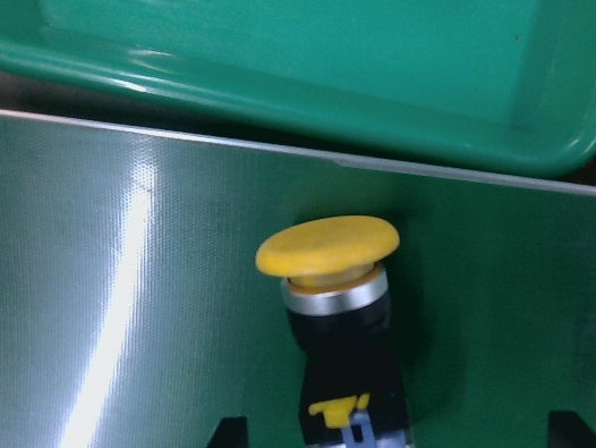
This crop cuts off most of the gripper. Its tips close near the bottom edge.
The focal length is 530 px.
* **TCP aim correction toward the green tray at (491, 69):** 44 mm to the right / 120 mm up
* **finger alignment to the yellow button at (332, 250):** 18 mm to the left / 56 mm up
